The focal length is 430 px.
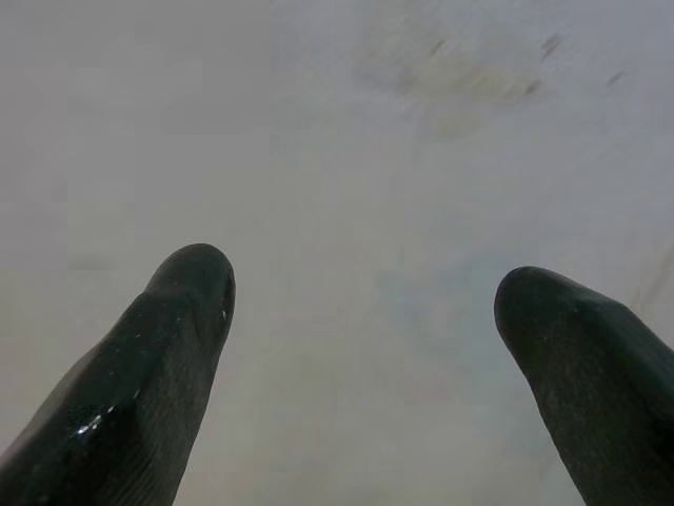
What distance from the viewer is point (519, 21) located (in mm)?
249

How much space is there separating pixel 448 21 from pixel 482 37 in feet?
0.08

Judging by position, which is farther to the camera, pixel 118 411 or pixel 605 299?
pixel 605 299

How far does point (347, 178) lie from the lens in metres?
0.29

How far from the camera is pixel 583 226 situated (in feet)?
1.10

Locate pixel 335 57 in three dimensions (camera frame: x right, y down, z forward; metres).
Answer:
(-0.002, -0.113, 0.249)

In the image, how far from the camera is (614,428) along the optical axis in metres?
0.06

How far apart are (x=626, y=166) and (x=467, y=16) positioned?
0.17 m

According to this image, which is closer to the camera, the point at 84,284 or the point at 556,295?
the point at 556,295

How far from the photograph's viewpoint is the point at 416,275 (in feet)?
1.13

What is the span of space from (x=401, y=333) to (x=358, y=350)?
4.1cm

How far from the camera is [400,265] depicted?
13.34 inches

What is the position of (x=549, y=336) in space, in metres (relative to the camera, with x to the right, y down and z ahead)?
(0.040, 0.016, 0.081)

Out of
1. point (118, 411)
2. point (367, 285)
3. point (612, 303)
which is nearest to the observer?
point (118, 411)

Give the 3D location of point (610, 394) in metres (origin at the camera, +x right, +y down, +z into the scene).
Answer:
(0.041, 0.022, 0.065)

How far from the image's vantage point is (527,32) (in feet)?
0.83

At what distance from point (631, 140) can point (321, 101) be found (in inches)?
8.61

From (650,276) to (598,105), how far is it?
0.18 metres

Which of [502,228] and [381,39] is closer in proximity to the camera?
[381,39]

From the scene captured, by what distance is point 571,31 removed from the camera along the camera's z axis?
0.835 feet

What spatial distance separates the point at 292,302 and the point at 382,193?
0.12m

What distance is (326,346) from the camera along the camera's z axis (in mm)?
379

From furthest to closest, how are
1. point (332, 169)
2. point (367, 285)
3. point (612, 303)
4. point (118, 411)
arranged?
1. point (367, 285)
2. point (332, 169)
3. point (612, 303)
4. point (118, 411)
